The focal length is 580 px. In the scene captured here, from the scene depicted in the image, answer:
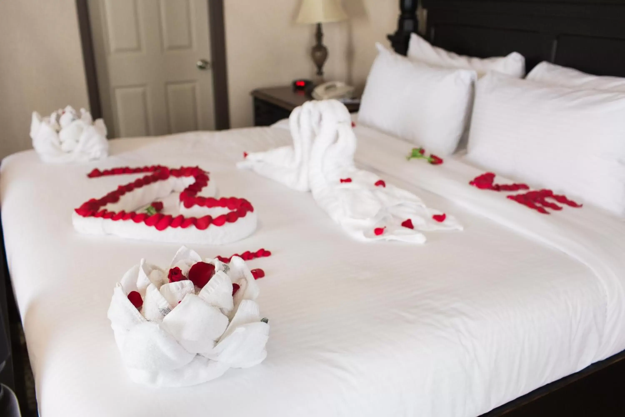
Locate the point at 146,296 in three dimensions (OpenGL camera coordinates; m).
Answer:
(-0.31, -0.17, -1.10)

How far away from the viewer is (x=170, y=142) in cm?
262

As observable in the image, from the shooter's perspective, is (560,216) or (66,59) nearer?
(560,216)

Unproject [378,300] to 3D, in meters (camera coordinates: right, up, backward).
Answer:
(0.15, -0.21, -1.32)

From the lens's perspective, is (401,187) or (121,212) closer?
(121,212)

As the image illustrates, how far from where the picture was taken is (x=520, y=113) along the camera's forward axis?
2.03 m

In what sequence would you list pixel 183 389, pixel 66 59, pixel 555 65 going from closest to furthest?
pixel 183 389, pixel 555 65, pixel 66 59

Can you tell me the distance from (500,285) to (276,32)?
9.23 ft

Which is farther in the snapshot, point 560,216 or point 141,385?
point 560,216

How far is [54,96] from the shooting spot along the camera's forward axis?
334 centimetres

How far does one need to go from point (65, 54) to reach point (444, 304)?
2.82m

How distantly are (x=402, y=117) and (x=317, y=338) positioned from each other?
1573 millimetres

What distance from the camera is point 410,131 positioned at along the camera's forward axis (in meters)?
2.52

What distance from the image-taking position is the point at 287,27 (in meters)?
3.80

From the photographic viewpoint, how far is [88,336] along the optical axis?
3.94ft

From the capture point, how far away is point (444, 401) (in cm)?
122

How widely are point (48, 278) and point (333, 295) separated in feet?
2.33

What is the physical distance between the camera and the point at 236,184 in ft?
6.97

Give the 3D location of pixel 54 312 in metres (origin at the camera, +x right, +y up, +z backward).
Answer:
(-0.57, -0.23, -1.29)

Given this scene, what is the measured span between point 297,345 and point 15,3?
2833 mm

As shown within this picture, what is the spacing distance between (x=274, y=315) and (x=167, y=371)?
30 cm

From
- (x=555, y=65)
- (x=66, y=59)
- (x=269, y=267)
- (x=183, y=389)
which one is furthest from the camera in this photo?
(x=66, y=59)

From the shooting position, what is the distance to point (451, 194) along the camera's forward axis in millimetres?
1928
